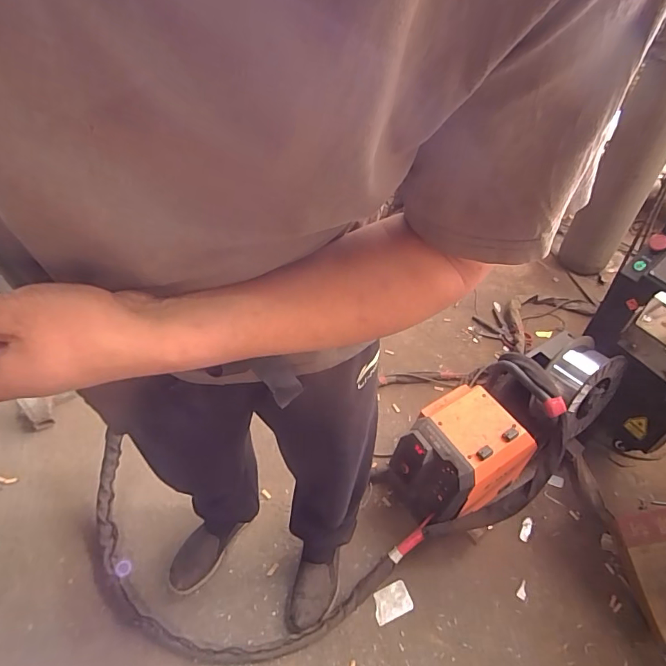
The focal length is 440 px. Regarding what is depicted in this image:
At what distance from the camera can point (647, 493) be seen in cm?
122.6

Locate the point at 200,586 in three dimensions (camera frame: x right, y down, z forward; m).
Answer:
(-0.323, 0.640, 1.139)

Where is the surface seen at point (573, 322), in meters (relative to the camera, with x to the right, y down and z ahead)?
(0.997, -0.040, 1.709)

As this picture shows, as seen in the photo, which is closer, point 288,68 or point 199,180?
point 288,68

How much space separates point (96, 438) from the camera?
1497mm

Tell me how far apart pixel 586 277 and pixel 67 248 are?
2175 mm

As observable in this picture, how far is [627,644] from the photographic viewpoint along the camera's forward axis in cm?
101.7

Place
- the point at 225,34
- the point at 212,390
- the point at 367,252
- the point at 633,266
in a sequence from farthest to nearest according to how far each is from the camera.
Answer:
the point at 633,266 → the point at 212,390 → the point at 367,252 → the point at 225,34

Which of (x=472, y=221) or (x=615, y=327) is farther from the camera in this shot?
(x=615, y=327)

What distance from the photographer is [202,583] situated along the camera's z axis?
1142mm

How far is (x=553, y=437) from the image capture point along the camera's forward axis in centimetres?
98.7

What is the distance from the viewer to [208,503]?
109.4cm

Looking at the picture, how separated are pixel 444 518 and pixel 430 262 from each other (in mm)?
883

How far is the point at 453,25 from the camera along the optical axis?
19.0 cm

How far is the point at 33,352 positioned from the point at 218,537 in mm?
998

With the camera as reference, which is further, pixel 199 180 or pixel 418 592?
pixel 418 592

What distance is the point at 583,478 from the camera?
1.261 m

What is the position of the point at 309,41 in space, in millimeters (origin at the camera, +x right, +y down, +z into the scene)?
(-7, -111, 174)

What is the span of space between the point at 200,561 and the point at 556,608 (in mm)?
919

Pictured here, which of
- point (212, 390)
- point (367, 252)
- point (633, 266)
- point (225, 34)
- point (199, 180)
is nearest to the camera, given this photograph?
point (225, 34)

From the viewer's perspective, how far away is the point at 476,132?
0.237m

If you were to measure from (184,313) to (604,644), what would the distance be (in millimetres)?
1335

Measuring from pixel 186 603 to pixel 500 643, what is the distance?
78.0 cm
